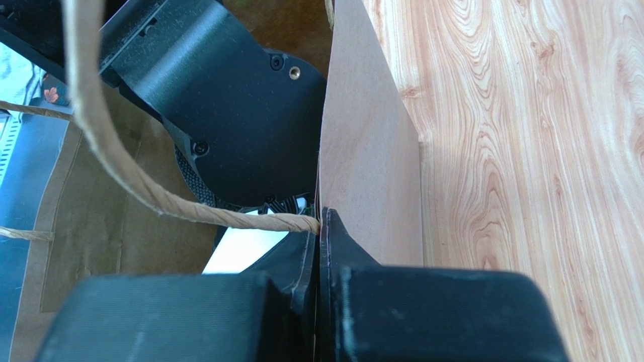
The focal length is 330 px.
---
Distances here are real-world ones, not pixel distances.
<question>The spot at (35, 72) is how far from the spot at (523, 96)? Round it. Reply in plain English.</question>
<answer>They're about 36 inches apart.</answer>
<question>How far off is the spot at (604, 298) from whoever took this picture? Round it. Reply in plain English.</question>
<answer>Its depth is about 13 inches.</answer>
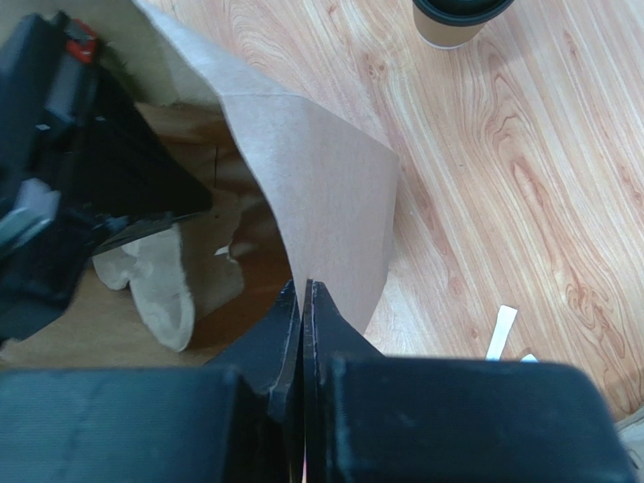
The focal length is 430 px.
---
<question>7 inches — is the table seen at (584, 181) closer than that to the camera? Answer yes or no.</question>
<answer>no</answer>
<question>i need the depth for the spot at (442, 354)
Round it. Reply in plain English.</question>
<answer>Approximately 17 inches.</answer>
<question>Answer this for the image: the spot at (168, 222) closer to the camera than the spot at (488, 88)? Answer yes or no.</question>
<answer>yes</answer>
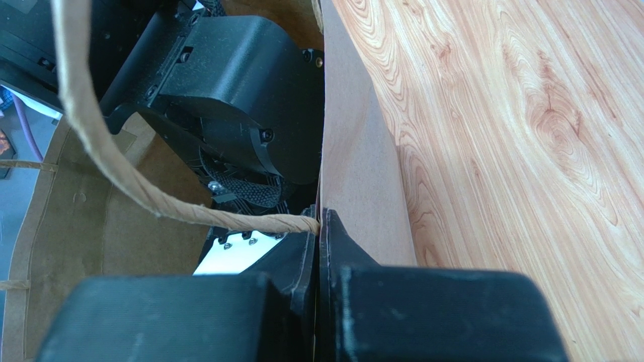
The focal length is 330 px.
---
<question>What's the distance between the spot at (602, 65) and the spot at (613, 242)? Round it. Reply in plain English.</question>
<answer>9 inches</answer>
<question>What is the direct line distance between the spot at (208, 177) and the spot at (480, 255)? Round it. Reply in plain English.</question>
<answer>About 13 inches apart.</answer>
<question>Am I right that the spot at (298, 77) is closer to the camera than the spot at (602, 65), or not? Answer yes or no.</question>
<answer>yes</answer>
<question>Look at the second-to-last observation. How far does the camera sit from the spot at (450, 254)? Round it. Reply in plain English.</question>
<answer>I'd estimate 17 inches.</answer>
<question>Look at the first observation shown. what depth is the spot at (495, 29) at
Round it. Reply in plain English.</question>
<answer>18 inches or so.</answer>
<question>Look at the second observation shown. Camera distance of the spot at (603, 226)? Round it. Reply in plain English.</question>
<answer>Somewhere near 16 inches.</answer>
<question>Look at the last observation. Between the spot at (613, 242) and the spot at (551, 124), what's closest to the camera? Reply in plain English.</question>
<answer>I'd say the spot at (613, 242).</answer>
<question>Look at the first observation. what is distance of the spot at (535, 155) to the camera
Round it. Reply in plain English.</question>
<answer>15 inches, roughly.</answer>
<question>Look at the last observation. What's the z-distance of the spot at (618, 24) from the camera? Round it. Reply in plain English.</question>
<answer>Approximately 16 inches.</answer>
